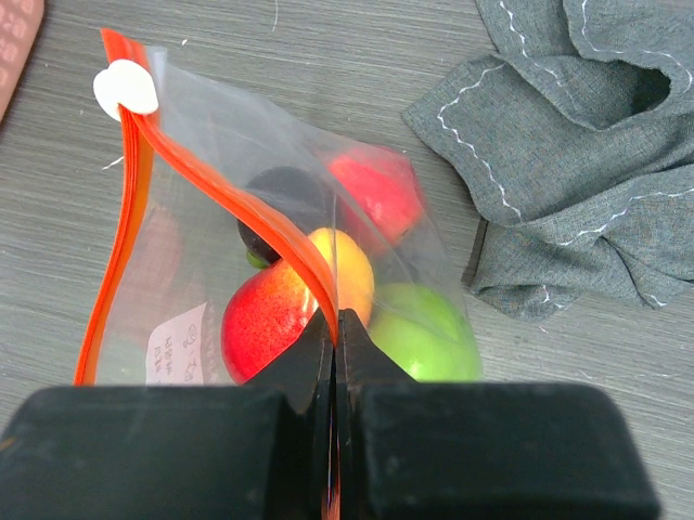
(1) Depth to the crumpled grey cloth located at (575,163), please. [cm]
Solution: About 31.0 cm.
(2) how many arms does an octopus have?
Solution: An octopus has eight arms.
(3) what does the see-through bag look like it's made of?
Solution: It looks like clear plastic.
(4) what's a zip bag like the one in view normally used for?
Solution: storing food or small items
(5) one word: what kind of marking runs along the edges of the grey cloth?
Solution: Stitching
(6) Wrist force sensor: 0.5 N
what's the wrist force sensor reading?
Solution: 0.5 N
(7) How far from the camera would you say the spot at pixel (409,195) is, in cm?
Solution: About 34.5 cm.
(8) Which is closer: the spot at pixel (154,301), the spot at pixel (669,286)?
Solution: The spot at pixel (669,286).
